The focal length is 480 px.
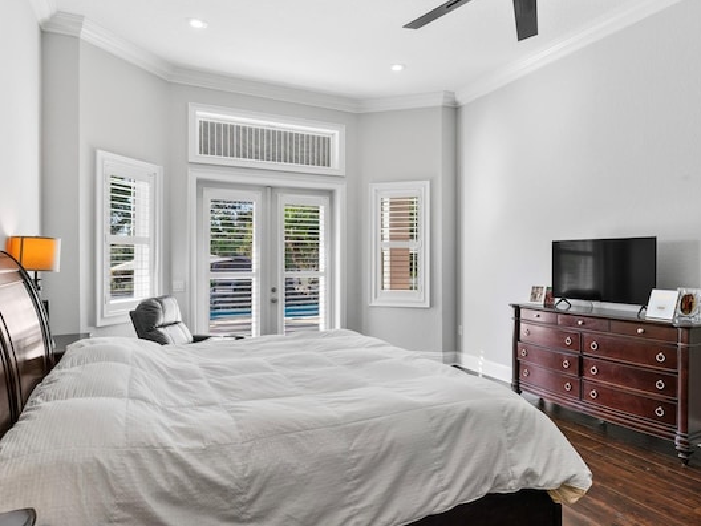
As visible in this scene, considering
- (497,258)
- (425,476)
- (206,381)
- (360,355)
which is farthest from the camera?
(497,258)

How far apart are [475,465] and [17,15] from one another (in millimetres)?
3733

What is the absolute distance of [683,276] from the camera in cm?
337

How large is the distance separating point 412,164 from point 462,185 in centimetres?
66

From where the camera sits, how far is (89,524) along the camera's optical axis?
123 cm

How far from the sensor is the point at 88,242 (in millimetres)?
4160

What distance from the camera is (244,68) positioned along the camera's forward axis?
4.99m

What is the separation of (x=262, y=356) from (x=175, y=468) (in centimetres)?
127

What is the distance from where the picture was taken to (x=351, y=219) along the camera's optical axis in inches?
233

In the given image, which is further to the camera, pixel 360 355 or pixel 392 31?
pixel 392 31

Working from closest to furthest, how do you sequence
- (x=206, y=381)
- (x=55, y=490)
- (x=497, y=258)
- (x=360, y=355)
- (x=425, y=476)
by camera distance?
(x=55, y=490) → (x=425, y=476) → (x=206, y=381) → (x=360, y=355) → (x=497, y=258)

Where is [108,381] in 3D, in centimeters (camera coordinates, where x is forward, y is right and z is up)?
(174, -85, -42)

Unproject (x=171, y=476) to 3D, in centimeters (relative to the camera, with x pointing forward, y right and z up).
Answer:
(136, -49, -59)

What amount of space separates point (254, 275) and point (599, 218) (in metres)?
3.58

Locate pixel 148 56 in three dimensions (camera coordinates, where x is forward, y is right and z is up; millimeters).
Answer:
(4672, -1942, 1987)

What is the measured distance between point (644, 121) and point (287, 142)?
3.64 meters

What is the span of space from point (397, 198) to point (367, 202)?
0.38 metres

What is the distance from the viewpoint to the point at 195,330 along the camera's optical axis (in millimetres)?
5151

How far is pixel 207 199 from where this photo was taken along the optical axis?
5305mm

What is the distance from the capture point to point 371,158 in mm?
5949

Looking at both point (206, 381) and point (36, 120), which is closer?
point (206, 381)

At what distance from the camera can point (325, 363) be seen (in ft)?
7.90

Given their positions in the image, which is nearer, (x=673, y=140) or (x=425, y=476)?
(x=425, y=476)
